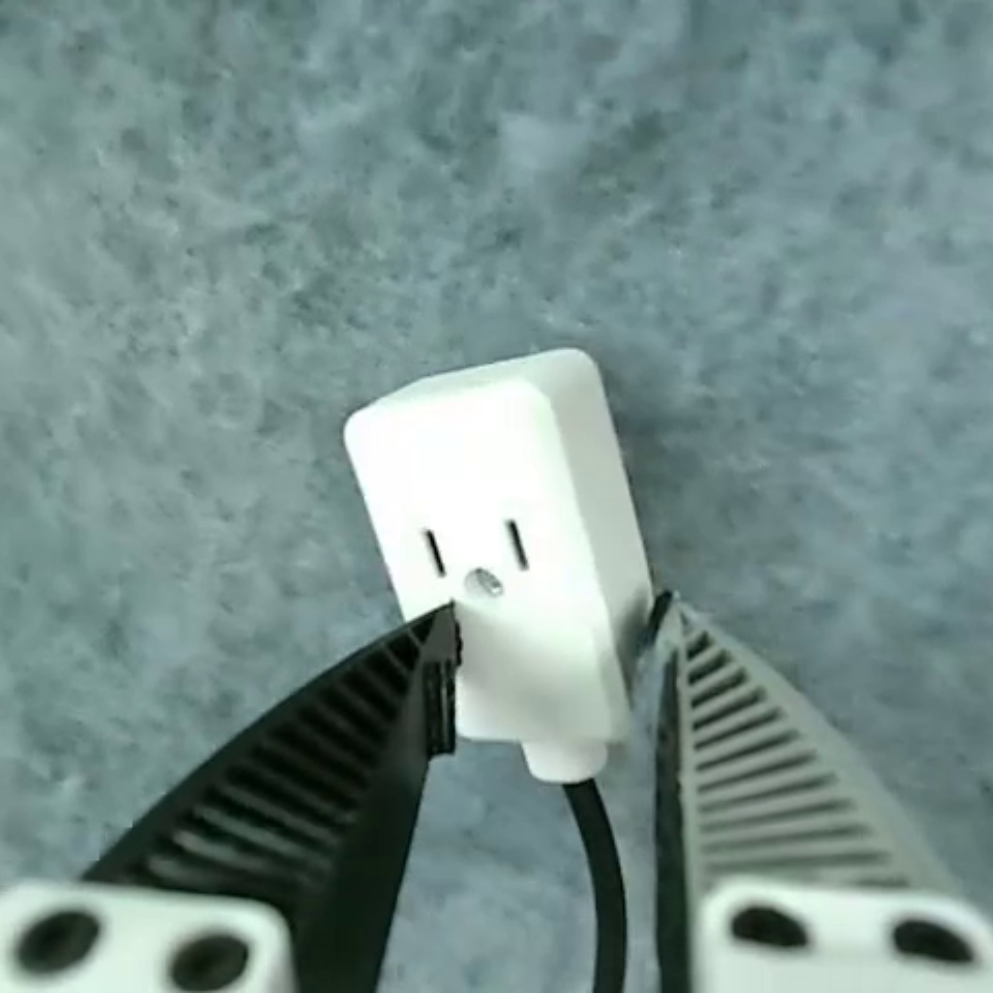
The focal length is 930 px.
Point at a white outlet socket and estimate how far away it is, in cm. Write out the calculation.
Pixel: (493, 509)
Endpoints: (399, 607), (641, 542)
Apparent size = √((641 − 399)² + (607 − 542)²) = 251 px
Actual size ≈ 3.4 cm
Depth = focal length × actual size / apparent size = 930 × 3.4 / 251 = 12.6 cm
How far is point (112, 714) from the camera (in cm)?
15.1
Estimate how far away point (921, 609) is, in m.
0.125
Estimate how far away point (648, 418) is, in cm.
12.4
